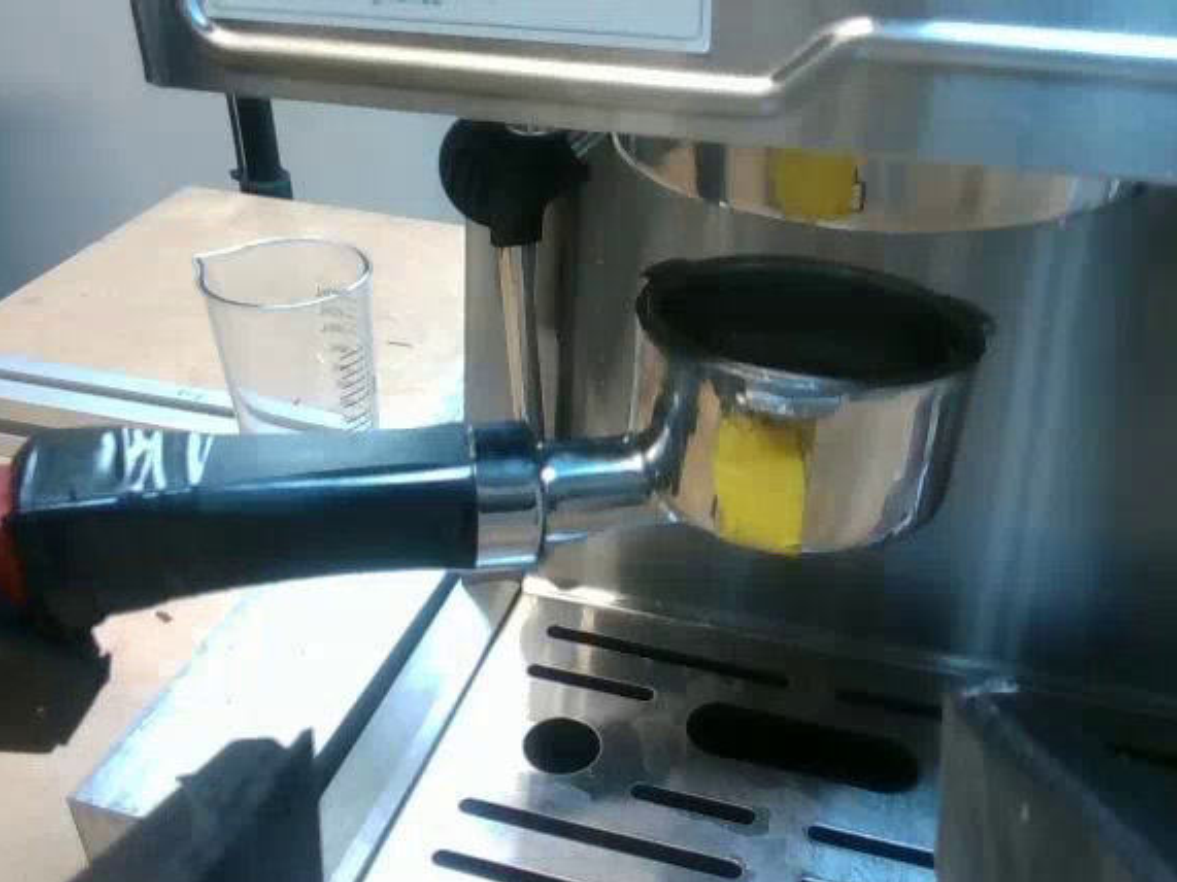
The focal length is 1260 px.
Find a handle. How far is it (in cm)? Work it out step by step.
Position in the image: (126, 520)
Edges: (12, 537), (477, 471)
Apparent span = sqrt((477 - 12)^2 + (537 - 471)^2) = 470 px
Actual span ≈ 7.1 cm
Distance = focal length * actual span / apparent span = 1260 * 7.1 / 470 = 19.0 cm
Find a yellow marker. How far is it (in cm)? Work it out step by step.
Position in the image: (763, 454)
Edges: (714, 478), (806, 488)
Apparent span = sqrt((806 - 714)^2 + (488 - 478)^2) = 93 px
Actual span ≈ 1.5 cm
Distance = focal length * actual span / apparent span = 1260 * 1.5 / 93 = 20.3 cm
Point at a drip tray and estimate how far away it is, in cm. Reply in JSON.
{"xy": [654, 802], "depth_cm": 29.3}
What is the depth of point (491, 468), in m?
0.210
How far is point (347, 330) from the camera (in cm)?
39.6
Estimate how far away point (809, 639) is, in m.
0.337
